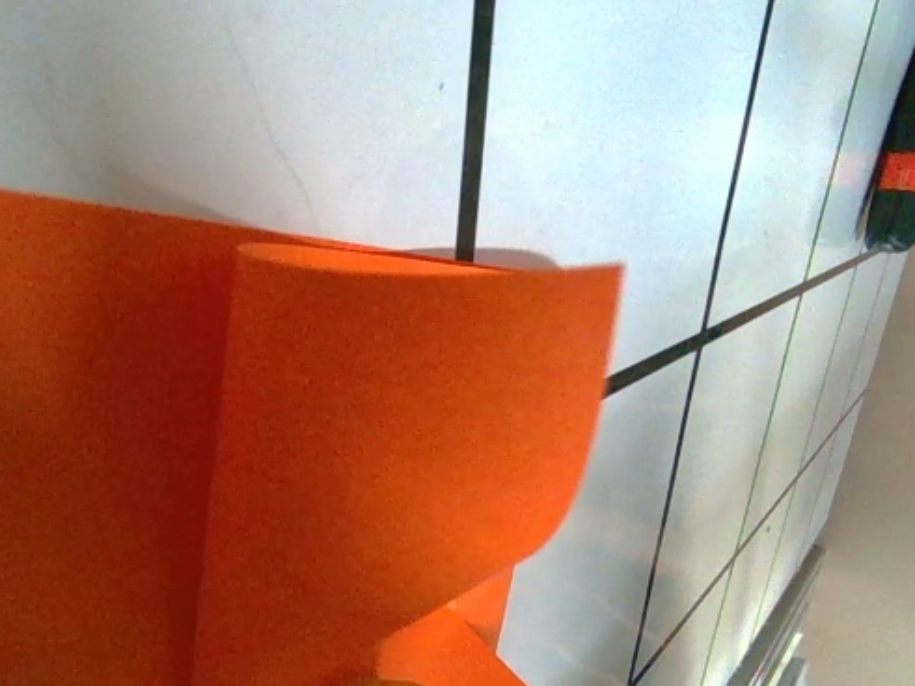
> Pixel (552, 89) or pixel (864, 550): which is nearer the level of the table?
pixel (552, 89)
